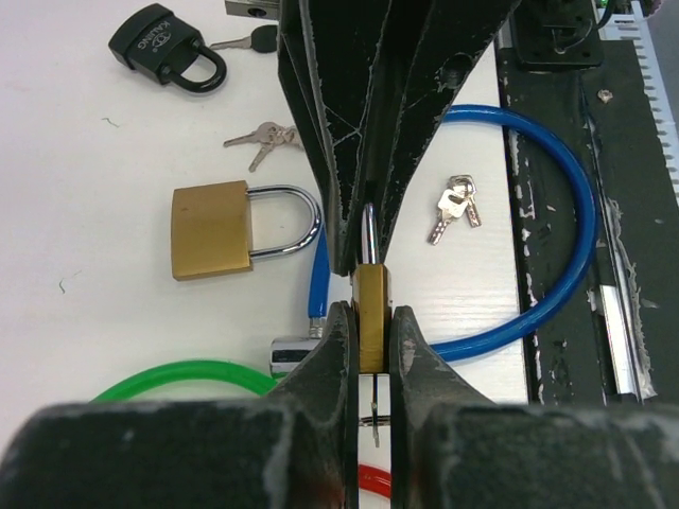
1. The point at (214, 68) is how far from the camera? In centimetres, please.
38.9 centimetres.
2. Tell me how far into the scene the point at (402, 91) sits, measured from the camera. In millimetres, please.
114 millimetres.
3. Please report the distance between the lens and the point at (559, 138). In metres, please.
0.332 metres.
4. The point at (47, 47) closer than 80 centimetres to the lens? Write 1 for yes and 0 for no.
1
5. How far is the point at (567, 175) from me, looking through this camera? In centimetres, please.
31.7 centimetres.
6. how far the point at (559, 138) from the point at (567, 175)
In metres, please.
0.034 metres.
